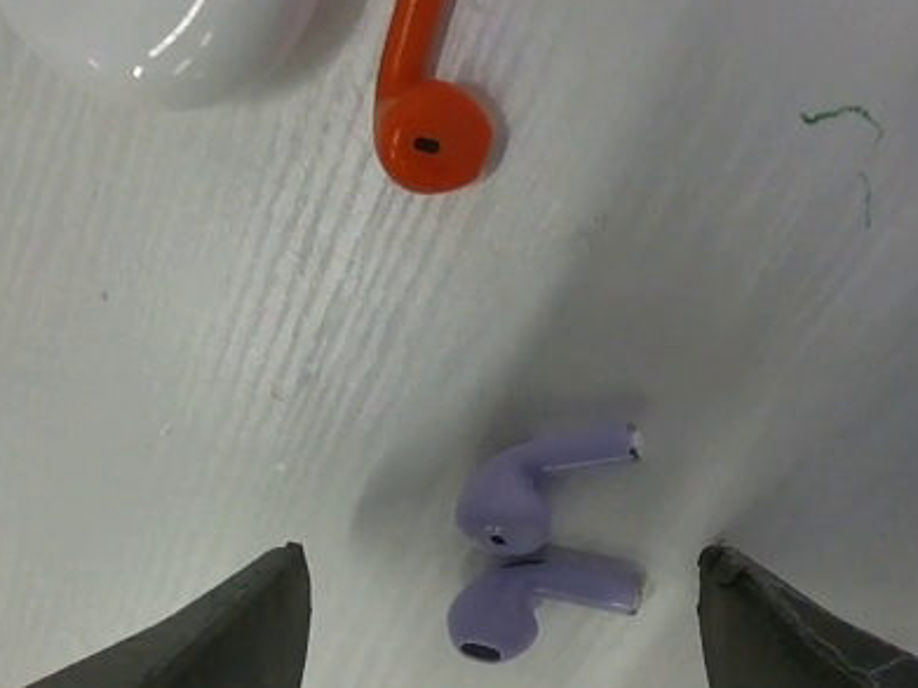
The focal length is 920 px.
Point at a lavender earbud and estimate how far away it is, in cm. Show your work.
Pixel: (501, 510)
Edges: (475, 541), (597, 427)
Size in the image = sqrt((597 - 475)^2 + (541 - 427)^2) = 167 px
True size: about 2.7 cm
Depth = focal length * true size / size in the image = 920 * 2.7 / 167 = 14.9 cm
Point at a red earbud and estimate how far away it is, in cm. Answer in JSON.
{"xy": [433, 130], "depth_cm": 12.4}
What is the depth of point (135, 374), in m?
0.16
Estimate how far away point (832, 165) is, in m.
0.12
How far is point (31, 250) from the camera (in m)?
0.15
